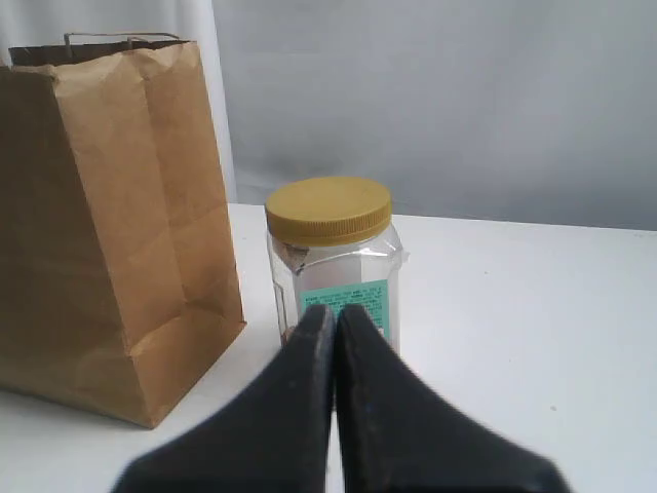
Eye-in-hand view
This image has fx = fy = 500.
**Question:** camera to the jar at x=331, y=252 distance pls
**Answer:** 343 mm

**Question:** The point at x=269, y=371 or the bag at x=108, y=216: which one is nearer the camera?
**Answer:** the point at x=269, y=371

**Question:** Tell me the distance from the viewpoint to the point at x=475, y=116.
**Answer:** 758 mm

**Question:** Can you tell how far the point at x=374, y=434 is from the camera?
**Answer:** 64 mm

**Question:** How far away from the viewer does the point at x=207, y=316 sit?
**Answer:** 449 mm

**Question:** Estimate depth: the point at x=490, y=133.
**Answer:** 761 mm

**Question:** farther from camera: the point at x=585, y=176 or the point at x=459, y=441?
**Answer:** the point at x=585, y=176

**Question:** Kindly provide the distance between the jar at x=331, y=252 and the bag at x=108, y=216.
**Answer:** 148 mm

